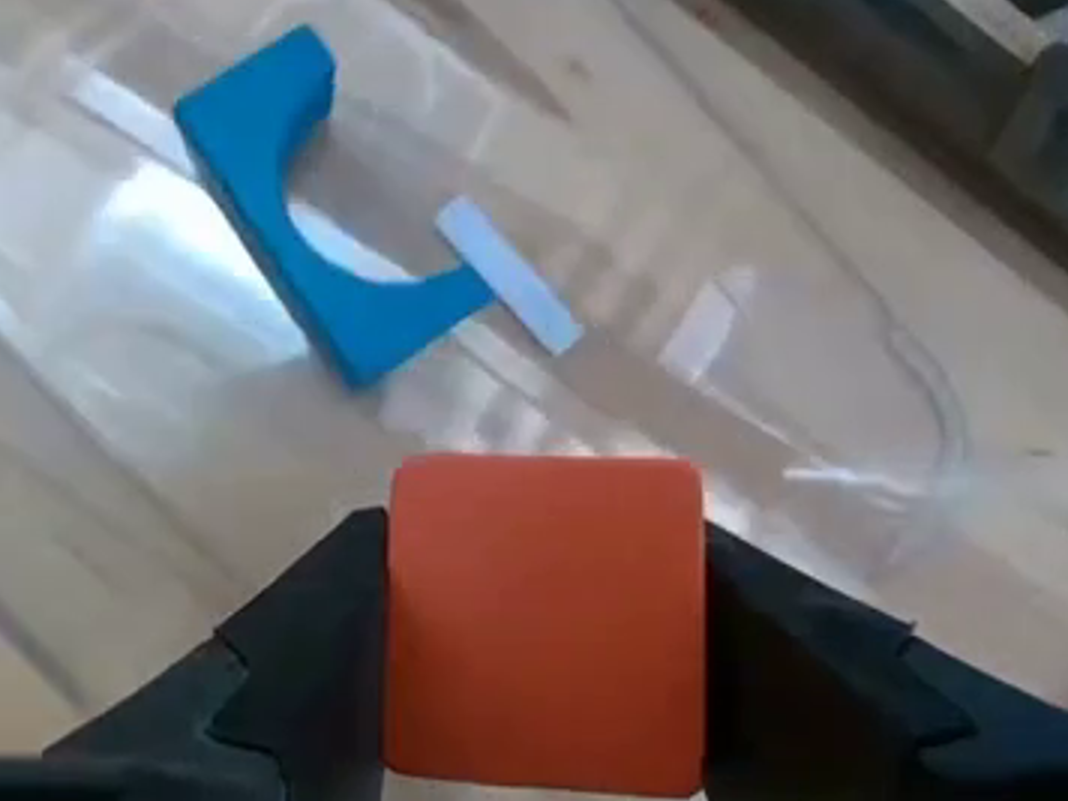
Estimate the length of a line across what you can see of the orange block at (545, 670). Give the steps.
Actual size: about 3.0 cm
Edges: (543, 784), (549, 461)
Size in pixels = sqrt((549 - 543)^2 + (784 - 461)^2) = 323 px
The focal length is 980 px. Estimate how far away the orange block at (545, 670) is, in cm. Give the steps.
Depth = focal length * actual size / size in pixels = 980 * 3.0 / 323 = 9.1 cm
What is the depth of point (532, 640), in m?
0.091
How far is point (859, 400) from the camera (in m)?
0.220
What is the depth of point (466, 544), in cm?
9.3
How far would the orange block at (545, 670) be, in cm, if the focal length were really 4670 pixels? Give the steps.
Depth = focal length * actual size / size in pixels = 4670 * 3.0 / 323 = 43.4 cm
